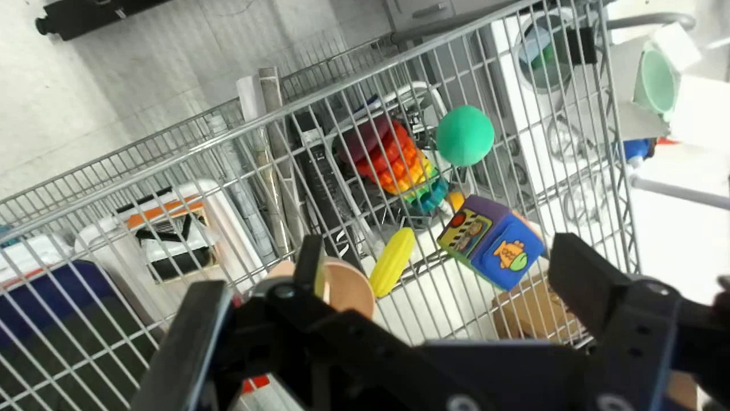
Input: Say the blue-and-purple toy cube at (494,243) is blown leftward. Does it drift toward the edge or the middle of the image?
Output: the middle
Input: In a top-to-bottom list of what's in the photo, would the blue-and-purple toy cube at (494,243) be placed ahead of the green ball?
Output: no
